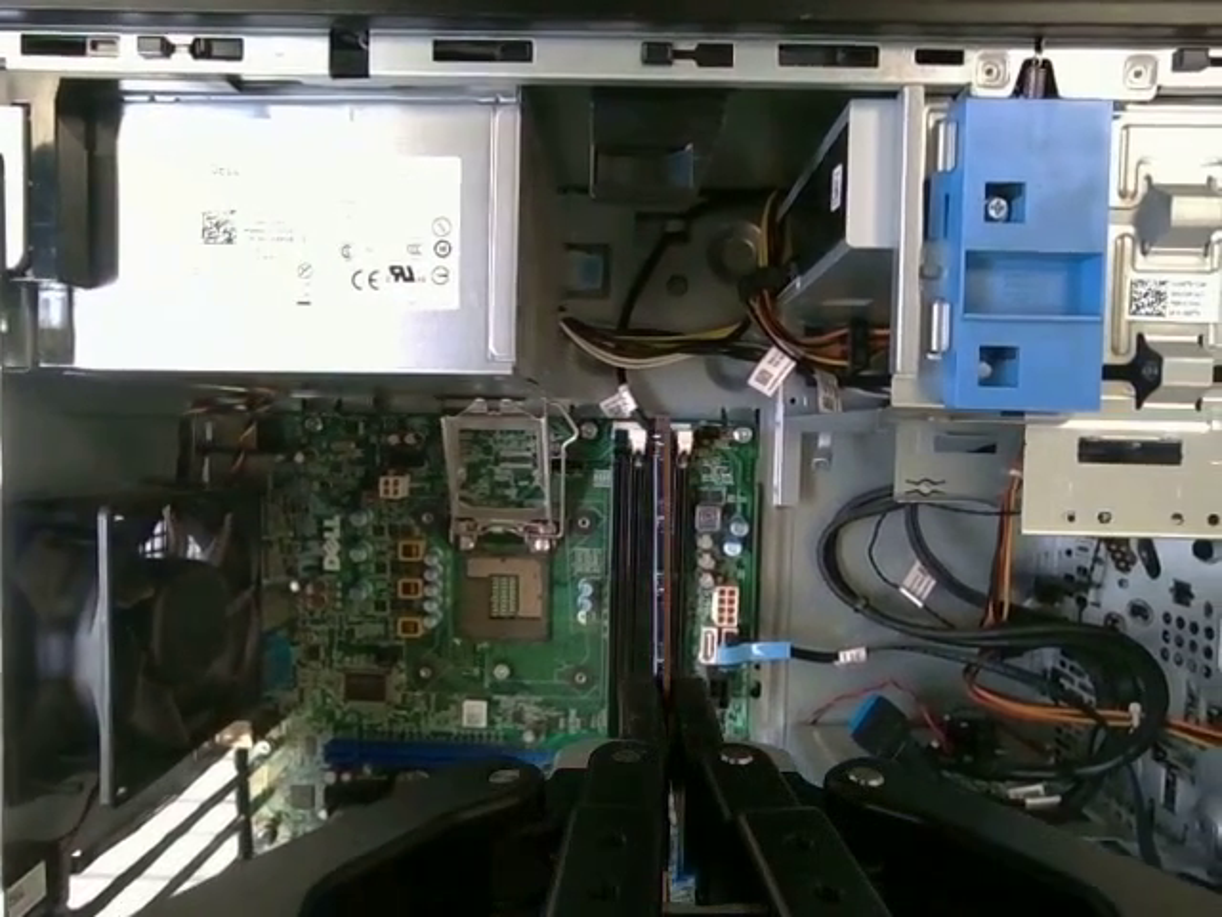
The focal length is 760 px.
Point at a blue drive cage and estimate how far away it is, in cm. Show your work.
Position in the image: (1020, 199)
Edges: (1011, 409), (1022, 99)
Size in the image = √((1022 - 1011)² + (409 - 99)²) = 310 px
True size ≈ 8.1 cm
Depth = focal length · true size / size in the image = 760 · 8.1 / 310 = 19.9 cm
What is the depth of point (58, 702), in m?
0.225
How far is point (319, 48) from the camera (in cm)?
20.1
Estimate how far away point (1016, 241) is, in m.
0.197
